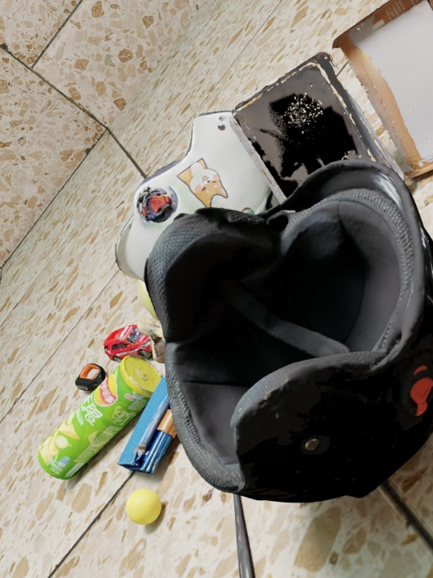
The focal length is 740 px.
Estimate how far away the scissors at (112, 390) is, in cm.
119.4
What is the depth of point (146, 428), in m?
0.930
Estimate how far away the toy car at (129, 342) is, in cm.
116.1
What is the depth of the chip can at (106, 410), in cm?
106.6
